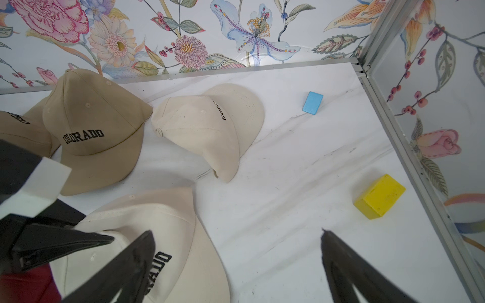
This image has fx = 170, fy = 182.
- camera-nearest of the blue block located at x=312, y=102 and the yellow block located at x=379, y=196: the yellow block
- length (the yellow block located at x=379, y=196): 6.6 centimetres
